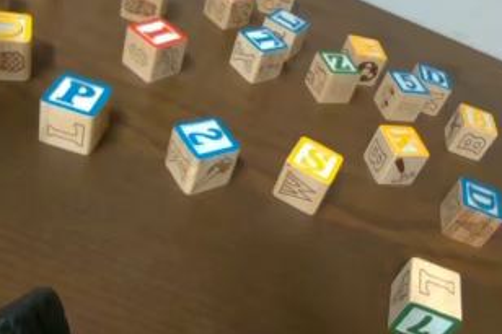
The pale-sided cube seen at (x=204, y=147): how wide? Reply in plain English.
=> I'd say 4.3 centimeters.
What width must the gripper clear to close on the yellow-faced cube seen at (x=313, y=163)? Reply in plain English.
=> The yellow-faced cube seen at (x=313, y=163): about 2.8 centimeters.
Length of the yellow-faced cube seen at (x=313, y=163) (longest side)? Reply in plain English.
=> It measures roughly 4.1 centimeters.
